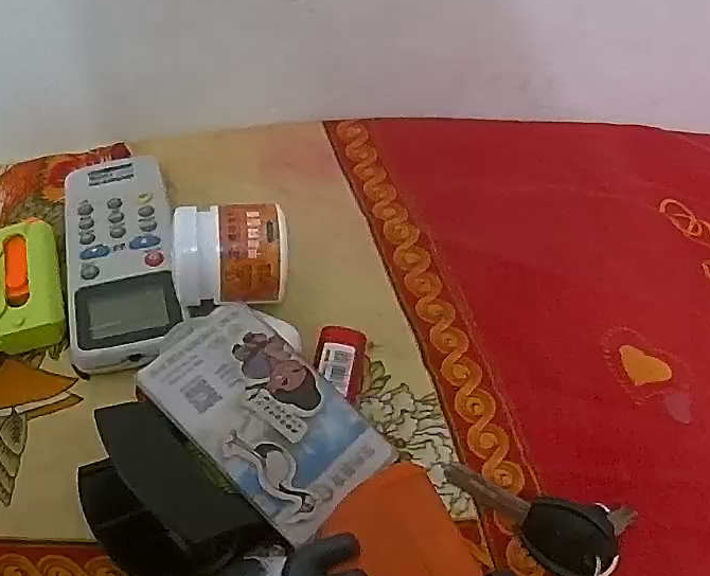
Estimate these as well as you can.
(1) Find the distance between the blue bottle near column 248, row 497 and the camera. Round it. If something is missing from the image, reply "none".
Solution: none
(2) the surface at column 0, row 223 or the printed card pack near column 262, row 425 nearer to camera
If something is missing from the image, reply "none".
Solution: the printed card pack near column 262, row 425
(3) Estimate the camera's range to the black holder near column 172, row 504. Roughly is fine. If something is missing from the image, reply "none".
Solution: 192 millimetres
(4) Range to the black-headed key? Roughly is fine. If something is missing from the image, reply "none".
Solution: 215 millimetres
